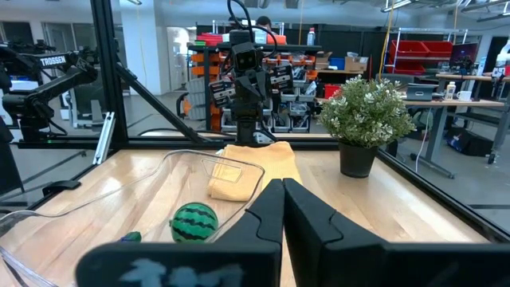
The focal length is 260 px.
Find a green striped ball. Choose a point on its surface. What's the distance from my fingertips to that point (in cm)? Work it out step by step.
Where the fingertips would meet: pixel (281, 188), depth ≈ 10.9 cm
Green striped ball: pixel (194, 223), depth ≈ 32.5 cm
Forward = object depth - fingertip depth = 32.5 - 10.9 = 21.6 cm
Right of the fingertips ≈ -8.9 cm
Down from the fingertips ≈ 8.1 cm
Total distance = √(forward² + right² + down²) = √(21.6² + (-8.9)² + 8.1²) = 24.7 cm
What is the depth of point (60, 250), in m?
0.342
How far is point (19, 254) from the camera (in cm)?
33.5
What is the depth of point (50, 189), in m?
0.493
